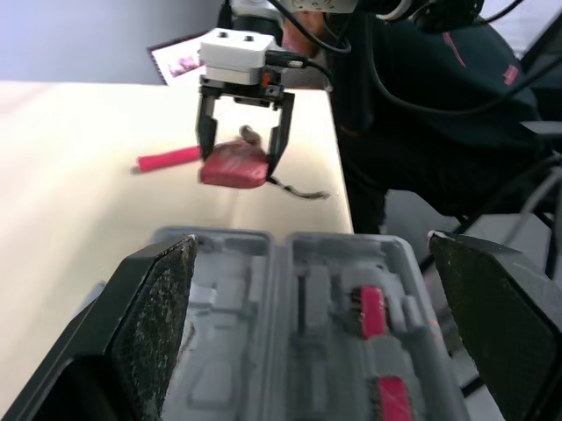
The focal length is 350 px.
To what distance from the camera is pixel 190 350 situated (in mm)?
241

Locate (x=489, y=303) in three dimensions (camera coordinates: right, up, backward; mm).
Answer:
(44, -20, -75)

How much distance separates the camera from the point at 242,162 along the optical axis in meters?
0.304

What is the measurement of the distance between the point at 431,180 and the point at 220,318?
76.8 cm

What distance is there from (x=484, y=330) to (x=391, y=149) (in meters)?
0.849

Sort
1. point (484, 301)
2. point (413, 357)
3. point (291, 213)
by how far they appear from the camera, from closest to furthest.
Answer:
point (484, 301) < point (413, 357) < point (291, 213)

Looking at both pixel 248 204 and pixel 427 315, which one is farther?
pixel 248 204

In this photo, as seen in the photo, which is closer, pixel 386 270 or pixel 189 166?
pixel 386 270

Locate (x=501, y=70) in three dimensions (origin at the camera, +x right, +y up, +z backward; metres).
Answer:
(0.534, 0.352, -0.852)

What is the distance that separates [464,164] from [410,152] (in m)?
0.134

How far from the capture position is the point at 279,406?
210mm

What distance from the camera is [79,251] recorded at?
0.329 metres

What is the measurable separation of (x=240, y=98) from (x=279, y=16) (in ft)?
0.241

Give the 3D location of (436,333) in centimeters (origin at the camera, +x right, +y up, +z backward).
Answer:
(10.8, -8.7, -24.7)

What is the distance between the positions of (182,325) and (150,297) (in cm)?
2.3

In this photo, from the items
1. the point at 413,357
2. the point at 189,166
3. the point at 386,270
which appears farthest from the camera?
the point at 189,166

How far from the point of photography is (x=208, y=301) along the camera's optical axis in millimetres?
276

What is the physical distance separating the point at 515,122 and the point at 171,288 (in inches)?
38.55

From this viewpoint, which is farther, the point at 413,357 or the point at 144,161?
the point at 144,161

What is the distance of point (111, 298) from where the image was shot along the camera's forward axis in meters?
0.064

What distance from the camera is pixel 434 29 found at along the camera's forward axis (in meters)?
0.307

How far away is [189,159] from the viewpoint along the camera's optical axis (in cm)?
46.1

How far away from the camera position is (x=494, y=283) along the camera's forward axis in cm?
7.3
